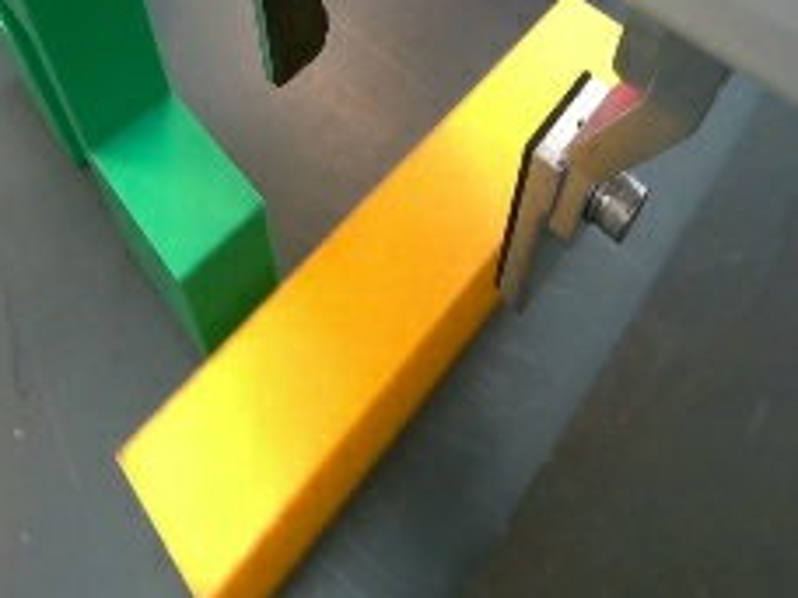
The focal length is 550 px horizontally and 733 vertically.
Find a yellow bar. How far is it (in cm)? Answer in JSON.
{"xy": [250, 463], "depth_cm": 13.4}
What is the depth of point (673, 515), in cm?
12.4
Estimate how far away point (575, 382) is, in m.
0.182
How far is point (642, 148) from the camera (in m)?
0.091
